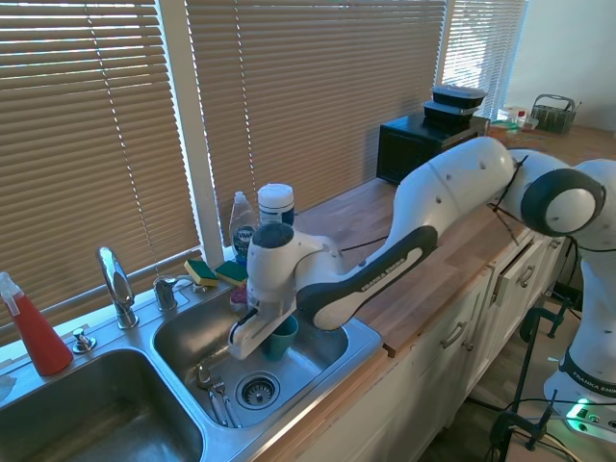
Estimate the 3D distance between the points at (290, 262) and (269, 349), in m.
0.288
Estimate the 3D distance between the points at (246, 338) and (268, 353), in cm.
16.4
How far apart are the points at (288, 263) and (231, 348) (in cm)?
21.6
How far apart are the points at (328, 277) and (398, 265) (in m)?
0.114
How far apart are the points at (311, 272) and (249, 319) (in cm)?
16.2
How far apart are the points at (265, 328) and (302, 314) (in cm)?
16.0
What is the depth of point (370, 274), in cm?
60.4
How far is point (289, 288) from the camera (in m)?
0.713
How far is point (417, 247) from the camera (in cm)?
60.0
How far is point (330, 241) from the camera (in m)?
0.713
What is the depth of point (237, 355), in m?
0.734
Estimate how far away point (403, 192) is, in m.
0.631
